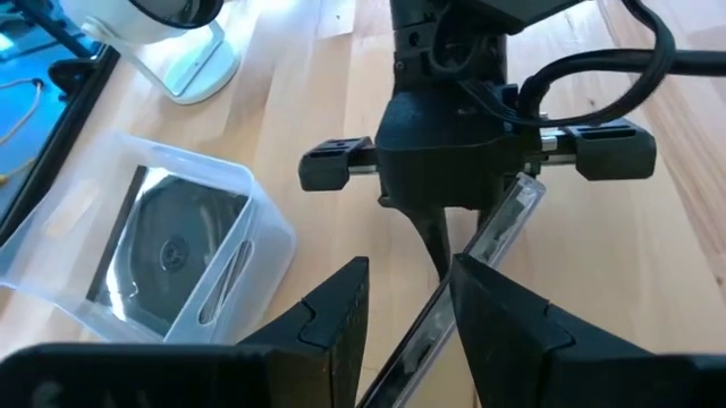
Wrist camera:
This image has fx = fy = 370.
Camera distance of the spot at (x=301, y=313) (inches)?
Approx. 2.7 in.

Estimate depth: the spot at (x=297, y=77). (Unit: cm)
Approx. 38.0 cm.

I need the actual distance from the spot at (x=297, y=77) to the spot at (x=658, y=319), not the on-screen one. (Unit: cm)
Approx. 35.3 cm.

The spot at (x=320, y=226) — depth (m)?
Approx. 0.290 m.

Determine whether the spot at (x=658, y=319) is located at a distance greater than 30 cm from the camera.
No.

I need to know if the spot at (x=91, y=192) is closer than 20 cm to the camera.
No.

